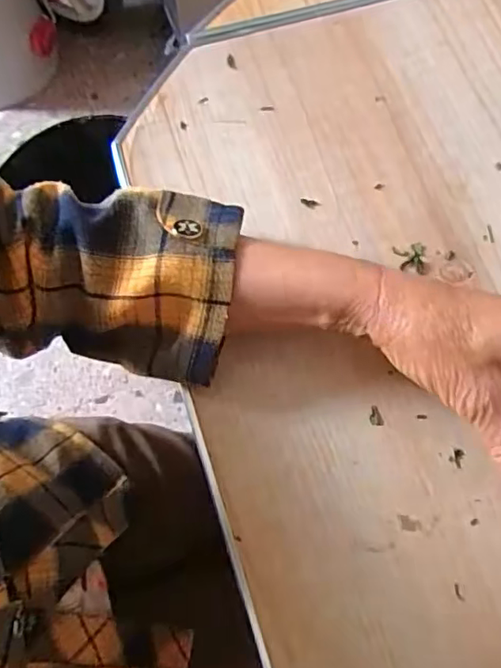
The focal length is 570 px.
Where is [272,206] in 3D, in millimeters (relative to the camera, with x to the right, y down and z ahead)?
(14, -83, 365)

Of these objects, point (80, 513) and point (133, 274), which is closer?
point (133, 274)

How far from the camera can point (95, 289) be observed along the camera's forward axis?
291 mm

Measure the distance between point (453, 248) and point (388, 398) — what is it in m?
0.108

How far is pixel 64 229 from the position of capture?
28.4 centimetres

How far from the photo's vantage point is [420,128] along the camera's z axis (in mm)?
383

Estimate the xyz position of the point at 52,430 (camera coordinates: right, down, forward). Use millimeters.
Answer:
(-174, 84, 506)

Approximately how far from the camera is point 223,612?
1.800 ft

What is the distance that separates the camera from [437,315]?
0.261 m

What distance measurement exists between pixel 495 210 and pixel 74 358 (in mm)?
907

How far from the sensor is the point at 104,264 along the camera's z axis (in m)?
0.288

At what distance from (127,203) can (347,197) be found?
0.486 feet

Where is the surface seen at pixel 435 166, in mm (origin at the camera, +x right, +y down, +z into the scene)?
(123, -112, 373)

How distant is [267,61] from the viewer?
1.312 ft

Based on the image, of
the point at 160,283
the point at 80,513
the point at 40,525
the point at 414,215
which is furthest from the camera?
the point at 80,513

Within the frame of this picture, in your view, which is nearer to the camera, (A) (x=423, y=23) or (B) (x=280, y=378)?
(B) (x=280, y=378)

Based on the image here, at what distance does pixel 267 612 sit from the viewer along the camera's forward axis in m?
0.293

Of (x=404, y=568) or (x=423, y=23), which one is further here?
(x=423, y=23)

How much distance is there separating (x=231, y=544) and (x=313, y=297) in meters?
0.137

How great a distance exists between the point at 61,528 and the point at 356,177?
0.319m

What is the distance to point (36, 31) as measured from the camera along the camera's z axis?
1270 millimetres

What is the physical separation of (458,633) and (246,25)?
15.97 inches

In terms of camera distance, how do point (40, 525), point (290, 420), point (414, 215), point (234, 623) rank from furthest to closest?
point (234, 623) > point (40, 525) > point (414, 215) > point (290, 420)
